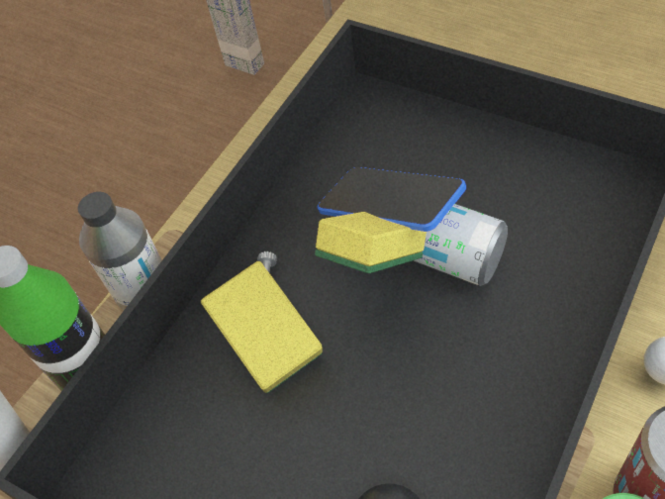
In terms of distance from the camera, does the point at (386, 162) exceed the bottle @ (42, 314)?
A. Yes
B. No

A

The sponge @ (367, 242) and the point at (457, 62): which one is nearer to the camera?
A. the sponge @ (367, 242)
B. the point at (457, 62)

A

What's the z-distance of the phone @ (394, 197) from the camera?
A. 0.382 m
B. 0.747 m

B

